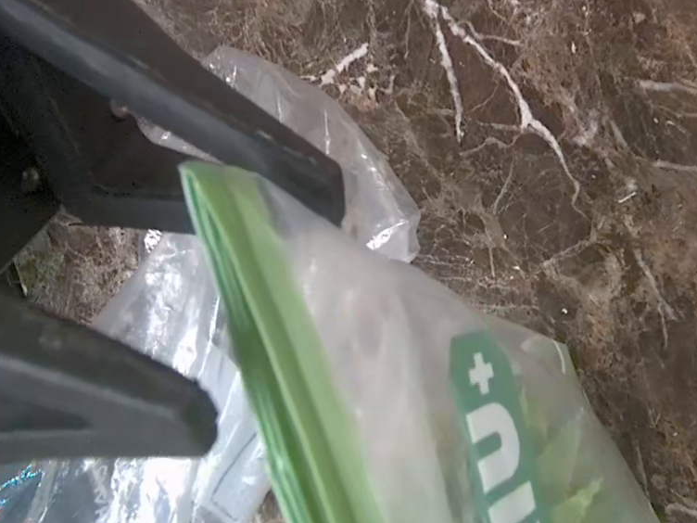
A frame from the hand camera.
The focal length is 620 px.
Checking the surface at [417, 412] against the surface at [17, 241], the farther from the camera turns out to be the surface at [17, 241].
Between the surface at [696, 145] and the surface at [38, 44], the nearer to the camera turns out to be the surface at [38, 44].
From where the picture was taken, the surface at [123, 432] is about 108 mm away.
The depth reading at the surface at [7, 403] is 120 mm.
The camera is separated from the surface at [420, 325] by 121 mm.
